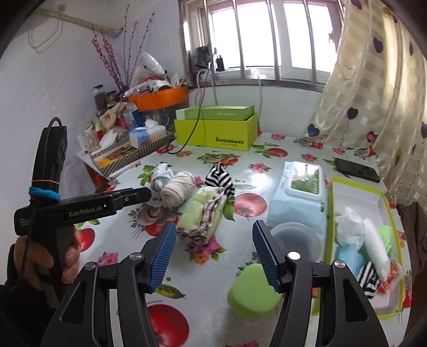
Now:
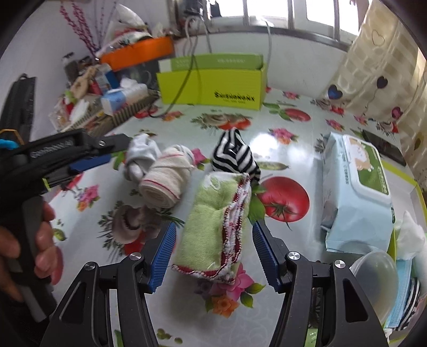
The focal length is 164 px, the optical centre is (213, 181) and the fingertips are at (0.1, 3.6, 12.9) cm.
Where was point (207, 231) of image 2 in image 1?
[195, 212]
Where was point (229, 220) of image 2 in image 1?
[207, 207]
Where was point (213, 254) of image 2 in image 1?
[196, 222]
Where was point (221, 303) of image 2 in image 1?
[199, 257]
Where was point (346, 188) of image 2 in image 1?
[279, 191]
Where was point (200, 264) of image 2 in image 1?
[188, 226]
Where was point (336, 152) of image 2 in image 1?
[283, 173]
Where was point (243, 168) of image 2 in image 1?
[222, 185]
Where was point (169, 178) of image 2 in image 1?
[178, 188]
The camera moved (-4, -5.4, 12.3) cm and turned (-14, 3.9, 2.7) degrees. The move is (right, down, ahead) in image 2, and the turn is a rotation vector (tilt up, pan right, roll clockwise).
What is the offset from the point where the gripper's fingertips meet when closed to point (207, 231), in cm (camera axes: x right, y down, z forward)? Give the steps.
Same point in image 1: (195, 212)
Lens distortion: small
Without the rotation = (195, 212) rotated by (14, -3.9, -2.7) degrees = (184, 173)
Disparity in y = 173 - 231 = -58 px
Pixels from centre = 173 - 181 = -8 px
Depth = (focal length × move down - pixels from centre × move ahead) / disparity = (164 × (-5.4) - (-8) × 12.3) / (-58) = (-885.6 - (-98.4)) / (-58) = -787.2 / (-58) = 13.6 cm
Right of the camera = (x - centre x) × depth / focal length = (207 - 213) × 13.6 / 164 = -0.5 cm
Down from the camera = (y - centre y) × depth / focal length = (231 - 181) × 13.6 / 164 = 4.1 cm
Offset = (right, down, depth) - fingertips = (-0.5, 4.1, 13.6) - (0.1, 3.6, 12.9) = (-0.6, 0.5, 0.7) cm
Would closing now pinch that exact spot? maybe
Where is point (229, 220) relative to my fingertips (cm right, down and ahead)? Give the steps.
Same point in image 1: (207, 207)
Lens distortion: small
Without the rotation = (207, 207) rotated by (14, -3.9, -2.7) degrees = (196, 167)
Disparity in y = 167 - 220 = -53 px
Pixels from centre = 167 - 181 = -14 px
Depth = (focal length × move down - pixels from centre × move ahead) / disparity = (164 × (-5.4) - (-14) × 12.3) / (-53) = (-885.6 - (-172.2)) / (-53) = -713.4 / (-53) = 13.5 cm
Right of the camera = (x - centre x) × depth / focal length = (229 - 213) × 13.5 / 164 = 1.3 cm
Down from the camera = (y - centre y) × depth / focal length = (220 - 181) × 13.5 / 164 = 3.2 cm
Offset = (right, down, depth) - fingertips = (1.3, 3.2, 13.5) - (0.1, 3.6, 12.9) = (1.2, -0.4, 0.6) cm
Would closing now pinch that exact spot? maybe
